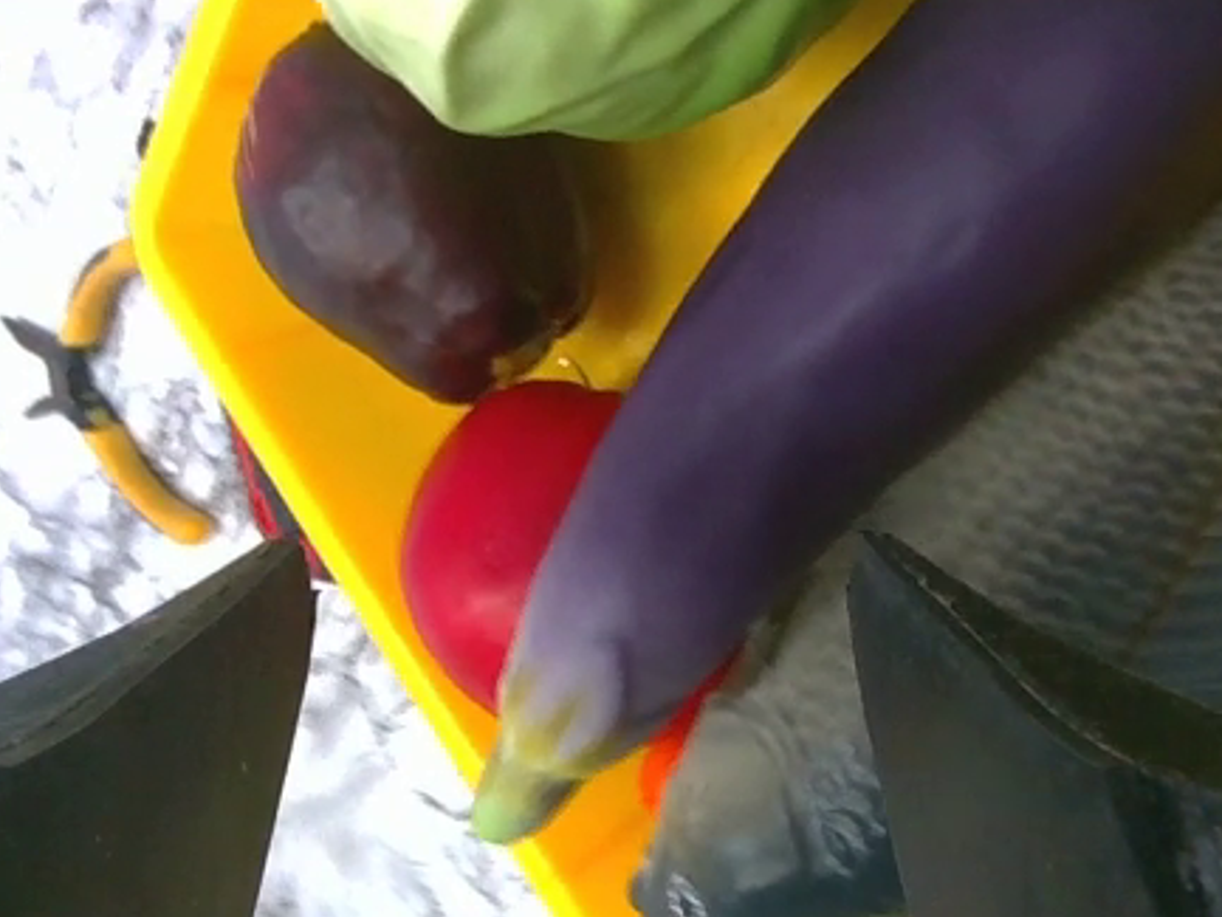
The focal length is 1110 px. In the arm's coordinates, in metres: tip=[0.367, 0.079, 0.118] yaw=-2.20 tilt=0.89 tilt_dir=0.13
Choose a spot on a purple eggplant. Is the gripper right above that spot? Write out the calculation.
Purple eggplant: at (1087, 77)
Going straight down, the gripper lands at: (650, 528)
Gap right in the picture ≈ 0.046 m
Gap up in the picture ≈ 0.062 m
Picture right, in the arm's axes = (cos(yaw), sin(yaw)) = (cos(-2.20), sin(-2.20)) = (-0.589, -0.808)
Picture up, in the arm's axes = (-sin(yaw), cos(yaw)) = (0.808, -0.589)
Move = gap right * picture right + gap up * picture up = 0.046 * (-0.589, -0.808) + 0.062 * (0.808, -0.589) = (0.023, -0.074) m
Target = tip + move = (0.367, 0.079) + (0.023, -0.074) = (0.390, 0.005) m
Length of the move = sqrt(0.023^2 + (-0.074)^2) = 0.077 m
Lined up (within 0.02 m)? 0.077 >= 0.02, so no
